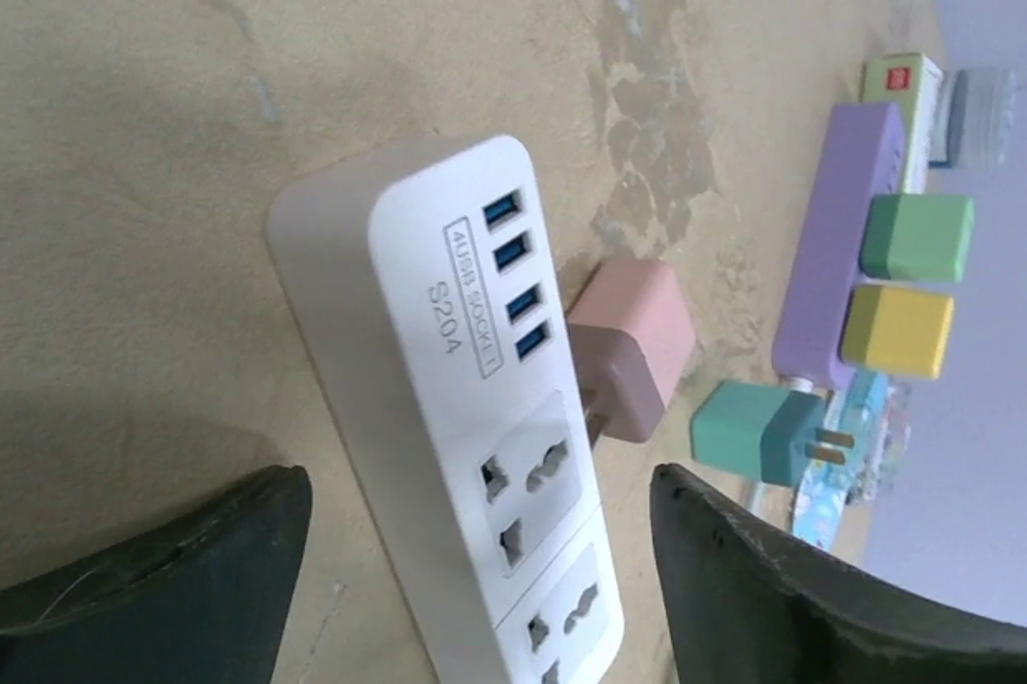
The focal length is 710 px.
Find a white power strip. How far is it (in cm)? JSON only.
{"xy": [406, 231], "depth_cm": 12.7}
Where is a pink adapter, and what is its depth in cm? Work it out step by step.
Pixel: (631, 328)
Edges: (615, 258), (652, 431)
Apparent size = √((652 - 615)² + (431 - 258)²) = 177 px
Physical size ≈ 5.6 cm
Distance = focal length × physical size / apparent size = 710 × 5.6 / 177 = 22.5 cm
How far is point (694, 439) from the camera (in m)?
0.313
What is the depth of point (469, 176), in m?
0.138
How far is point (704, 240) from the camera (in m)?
0.294
